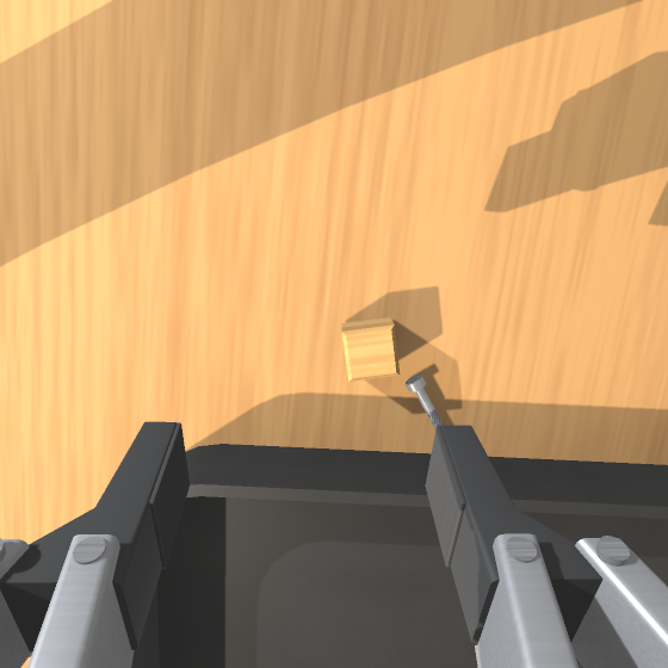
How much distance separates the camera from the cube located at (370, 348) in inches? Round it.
7 in.
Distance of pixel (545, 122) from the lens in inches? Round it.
7 in.
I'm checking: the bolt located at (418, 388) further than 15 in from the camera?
No.
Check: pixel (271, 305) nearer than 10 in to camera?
Yes.
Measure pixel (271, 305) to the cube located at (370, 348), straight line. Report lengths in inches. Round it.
2 in.
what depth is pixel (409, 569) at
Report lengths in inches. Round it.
9 in.
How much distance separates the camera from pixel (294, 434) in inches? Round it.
8 in.
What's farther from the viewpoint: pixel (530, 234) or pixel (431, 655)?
Pixel (431, 655).
